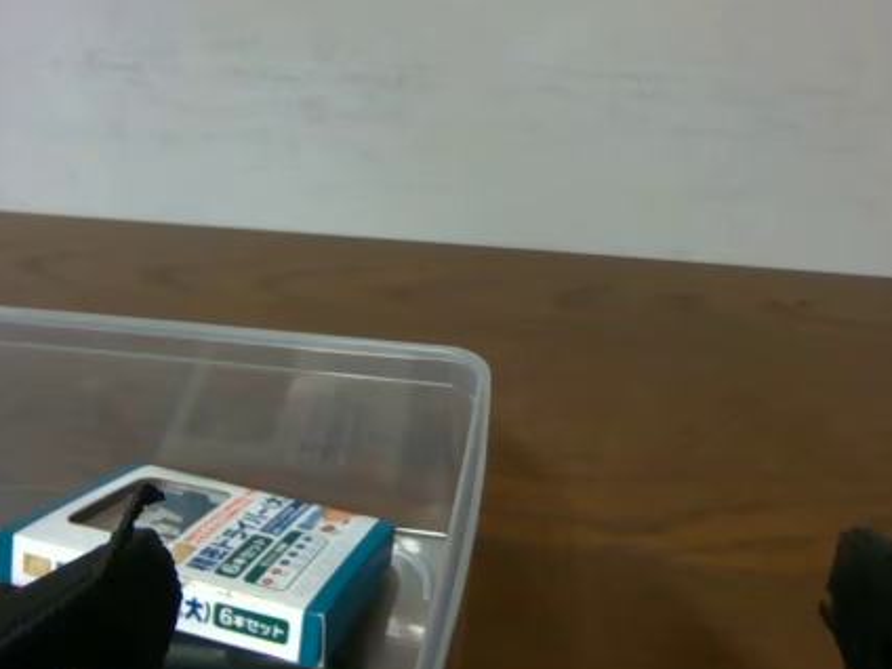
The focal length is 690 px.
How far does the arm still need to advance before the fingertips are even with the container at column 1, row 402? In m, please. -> 0.185 meters
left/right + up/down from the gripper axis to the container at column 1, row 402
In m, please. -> left by 0.219 meters, down by 0.079 meters
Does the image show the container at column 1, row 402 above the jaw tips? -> yes
